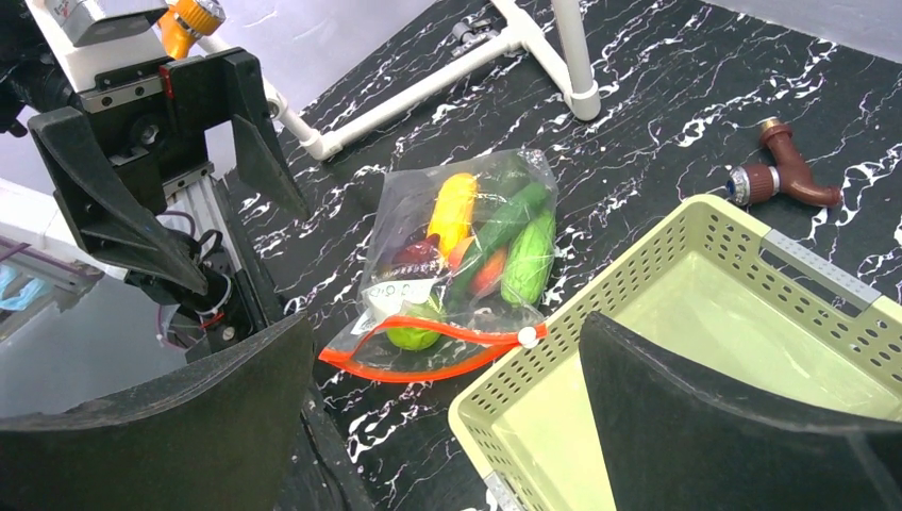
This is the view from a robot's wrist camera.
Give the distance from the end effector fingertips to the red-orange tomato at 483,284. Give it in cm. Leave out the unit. 30
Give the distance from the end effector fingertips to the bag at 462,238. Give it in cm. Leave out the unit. 35
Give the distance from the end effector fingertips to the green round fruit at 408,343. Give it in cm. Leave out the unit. 33
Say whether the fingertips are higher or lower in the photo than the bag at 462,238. lower
